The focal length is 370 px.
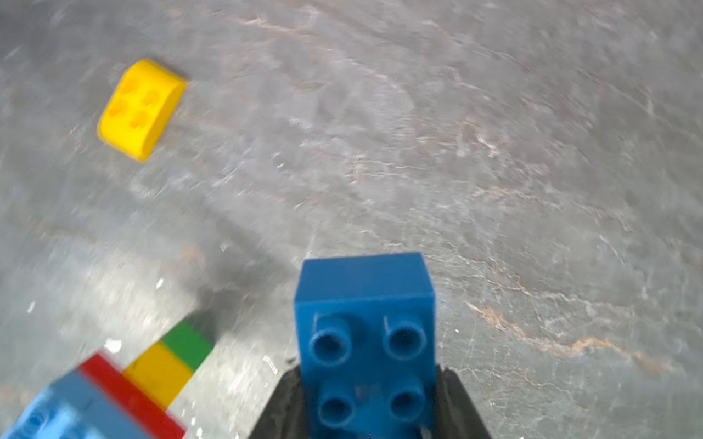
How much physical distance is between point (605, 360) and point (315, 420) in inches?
12.20

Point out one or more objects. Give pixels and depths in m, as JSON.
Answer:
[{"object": "blue brick", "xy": [366, 308], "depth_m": 0.084}]

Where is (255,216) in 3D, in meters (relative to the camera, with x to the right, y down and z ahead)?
(-0.073, -0.003, 0.288)

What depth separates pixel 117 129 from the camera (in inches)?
10.32

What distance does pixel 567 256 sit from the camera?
11.63 inches

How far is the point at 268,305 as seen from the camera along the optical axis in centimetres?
29.4

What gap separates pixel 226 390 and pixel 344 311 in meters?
0.254

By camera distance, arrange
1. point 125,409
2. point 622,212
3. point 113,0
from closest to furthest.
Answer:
1. point 125,409
2. point 113,0
3. point 622,212

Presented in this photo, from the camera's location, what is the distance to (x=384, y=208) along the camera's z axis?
289 millimetres

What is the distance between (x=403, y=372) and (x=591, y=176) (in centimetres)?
28.2

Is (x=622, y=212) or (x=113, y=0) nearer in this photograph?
(x=113, y=0)

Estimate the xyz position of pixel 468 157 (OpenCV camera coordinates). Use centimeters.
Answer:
(9.4, -4.7, 28.7)

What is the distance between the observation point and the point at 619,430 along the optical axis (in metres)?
0.309

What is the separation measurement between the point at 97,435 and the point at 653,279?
384mm

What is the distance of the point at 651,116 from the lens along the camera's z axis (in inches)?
11.28

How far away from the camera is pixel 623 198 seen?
292 mm

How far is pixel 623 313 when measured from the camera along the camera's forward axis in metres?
0.300

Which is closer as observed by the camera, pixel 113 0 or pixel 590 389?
pixel 113 0
